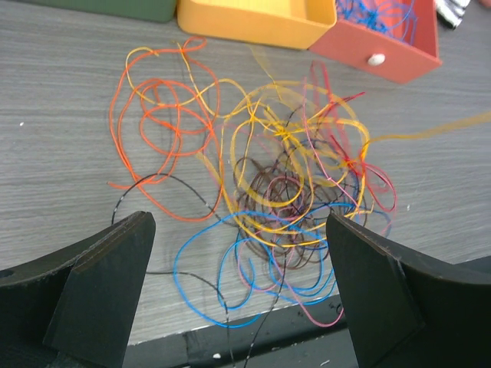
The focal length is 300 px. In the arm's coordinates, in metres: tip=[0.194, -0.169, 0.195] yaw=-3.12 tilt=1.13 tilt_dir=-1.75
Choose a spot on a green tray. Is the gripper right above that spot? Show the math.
Green tray: at (154, 11)
Going straight down, the gripper lands at: (174, 236)
Error right in the image ≈ -0.037 m
Error up in the image ≈ 0.236 m
Image right, in the arm's axes = (cos(yaw), sin(yaw)) = (cos(-3.12), sin(-3.12)) = (-1.000, -0.022)
Image up, in the arm's axes = (-sin(yaw), cos(yaw)) = (0.022, -1.000)
Move = error right × image right + error up × image up = -0.037 × (-1.000, -0.022) + 0.236 × (0.022, -1.000) = (0.042, -0.235) m
New position = tip + move = (0.194, -0.169) + (0.042, -0.235) = (0.236, -0.404) m
Distance to move = √(0.042² + (-0.235)²) = 0.239 m
Lined up (within 0.02 m)? 0.239 ≥ 0.02, so no
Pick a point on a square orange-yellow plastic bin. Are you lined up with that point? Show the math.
Square orange-yellow plastic bin: at (284, 23)
Going straight down, the gripper lands at: (174, 236)
Error right in the image ≈ 0.102 m
Error up in the image ≈ 0.239 m
Image right, in the arm's axes = (cos(yaw), sin(yaw)) = (cos(-3.12), sin(-3.12)) = (-1.000, -0.022)
Image up, in the arm's axes = (-sin(yaw), cos(yaw)) = (0.022, -1.000)
Move = error right × image right + error up × image up = 0.102 × (-1.000, -0.022) + 0.239 × (0.022, -1.000) = (-0.097, -0.241) m
New position = tip + move = (0.194, -0.169) + (-0.097, -0.241) = (0.097, -0.410) m
Distance to move = √((-0.097)² + (-0.241)²) = 0.260 m
Lined up (within 0.02 m)? 0.260 ≥ 0.02, so no
